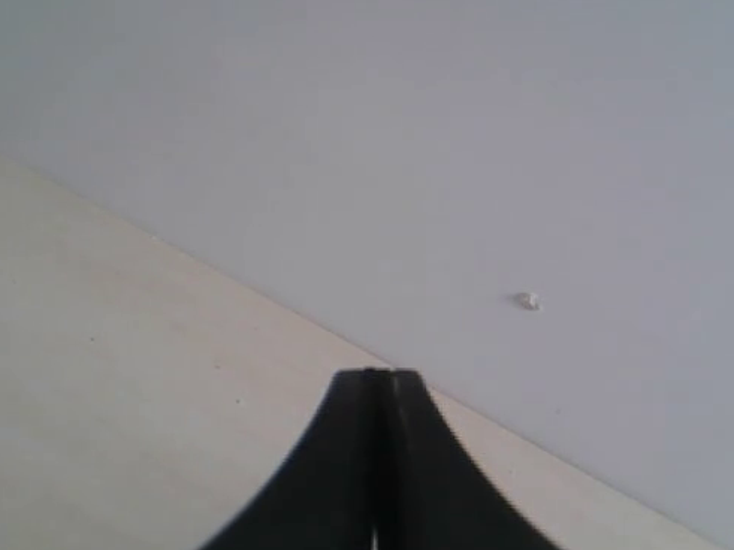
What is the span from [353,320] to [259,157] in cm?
17.5

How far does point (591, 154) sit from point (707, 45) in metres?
0.114

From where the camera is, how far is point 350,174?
0.632 meters

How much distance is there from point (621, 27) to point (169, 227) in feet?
1.399

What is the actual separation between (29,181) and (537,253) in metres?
0.462

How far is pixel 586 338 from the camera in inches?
25.81

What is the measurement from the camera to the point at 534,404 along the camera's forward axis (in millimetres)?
695

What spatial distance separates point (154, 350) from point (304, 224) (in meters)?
0.181

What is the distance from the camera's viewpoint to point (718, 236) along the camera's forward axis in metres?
0.595

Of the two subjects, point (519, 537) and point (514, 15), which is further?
point (514, 15)

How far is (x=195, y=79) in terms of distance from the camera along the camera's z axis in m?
0.622

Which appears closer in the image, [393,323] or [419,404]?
[419,404]

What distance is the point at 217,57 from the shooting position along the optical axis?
61.0 centimetres

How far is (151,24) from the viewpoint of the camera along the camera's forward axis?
60.9cm

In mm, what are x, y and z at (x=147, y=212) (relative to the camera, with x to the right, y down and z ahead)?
(-204, -58, 687)

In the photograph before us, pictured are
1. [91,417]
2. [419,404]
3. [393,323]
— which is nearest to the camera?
[419,404]

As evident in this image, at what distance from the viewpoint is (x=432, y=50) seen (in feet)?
1.882

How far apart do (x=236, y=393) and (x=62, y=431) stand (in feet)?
0.459

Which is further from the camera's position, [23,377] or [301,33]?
[301,33]

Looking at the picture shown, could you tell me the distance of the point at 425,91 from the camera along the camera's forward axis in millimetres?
589

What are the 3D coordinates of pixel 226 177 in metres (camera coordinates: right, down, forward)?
(-0.126, -0.088, 0.655)

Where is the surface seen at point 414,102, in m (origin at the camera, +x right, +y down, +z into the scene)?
(0.039, -0.141, 0.594)

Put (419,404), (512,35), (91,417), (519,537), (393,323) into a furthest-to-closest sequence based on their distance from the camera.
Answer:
(393,323) → (512,35) → (91,417) → (419,404) → (519,537)
